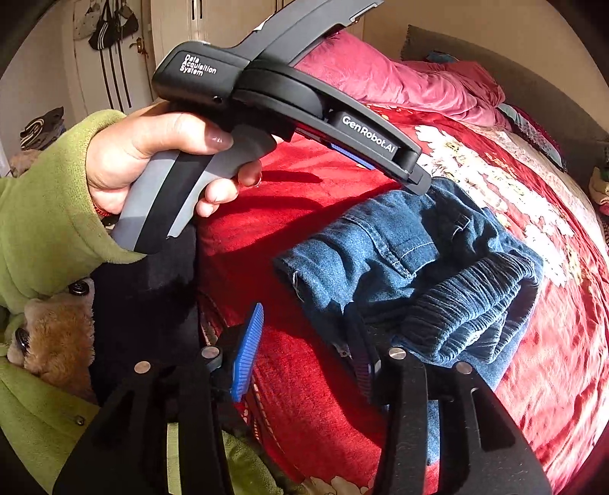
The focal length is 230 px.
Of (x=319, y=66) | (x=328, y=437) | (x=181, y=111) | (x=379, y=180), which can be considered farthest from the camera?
(x=319, y=66)

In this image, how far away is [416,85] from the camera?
51.1 cm

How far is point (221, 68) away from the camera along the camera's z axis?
6.7 centimetres

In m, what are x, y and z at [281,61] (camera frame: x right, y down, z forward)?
(-0.009, -0.079, 0.073)

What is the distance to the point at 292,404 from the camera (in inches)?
5.48

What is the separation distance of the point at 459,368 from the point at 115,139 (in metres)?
0.186

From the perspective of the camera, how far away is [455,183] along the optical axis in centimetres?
18.8

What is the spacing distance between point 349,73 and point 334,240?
0.525m

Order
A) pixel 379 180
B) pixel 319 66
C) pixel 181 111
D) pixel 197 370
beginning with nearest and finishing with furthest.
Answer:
pixel 197 370 → pixel 181 111 → pixel 379 180 → pixel 319 66

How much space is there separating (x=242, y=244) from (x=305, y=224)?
0.202 ft

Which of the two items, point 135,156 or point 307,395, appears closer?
point 135,156

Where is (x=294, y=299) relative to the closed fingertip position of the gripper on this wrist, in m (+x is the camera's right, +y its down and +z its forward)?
(-0.007, 0.000, 0.043)

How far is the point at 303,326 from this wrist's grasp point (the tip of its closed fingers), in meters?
0.036

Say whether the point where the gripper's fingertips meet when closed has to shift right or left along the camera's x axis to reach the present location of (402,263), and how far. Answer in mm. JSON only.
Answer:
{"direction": "right", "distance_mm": 62}

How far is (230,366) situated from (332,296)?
0.073 meters

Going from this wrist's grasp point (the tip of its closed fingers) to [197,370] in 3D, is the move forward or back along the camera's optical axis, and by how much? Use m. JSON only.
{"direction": "back", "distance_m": 0.063}

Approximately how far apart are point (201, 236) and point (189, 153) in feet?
0.563

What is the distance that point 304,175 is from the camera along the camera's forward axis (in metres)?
0.261

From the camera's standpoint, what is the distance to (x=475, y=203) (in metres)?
0.165

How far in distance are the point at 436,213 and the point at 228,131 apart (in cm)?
16.8

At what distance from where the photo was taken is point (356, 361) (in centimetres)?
8.9

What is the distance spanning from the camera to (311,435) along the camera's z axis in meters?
0.123

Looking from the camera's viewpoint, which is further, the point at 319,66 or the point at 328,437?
the point at 319,66

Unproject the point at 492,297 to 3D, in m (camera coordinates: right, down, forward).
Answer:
(0.115, 0.028, 0.104)

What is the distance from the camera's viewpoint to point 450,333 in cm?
9.7

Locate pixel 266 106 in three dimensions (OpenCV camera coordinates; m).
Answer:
(-0.013, -0.053, 0.074)

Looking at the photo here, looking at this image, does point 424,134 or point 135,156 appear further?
point 424,134
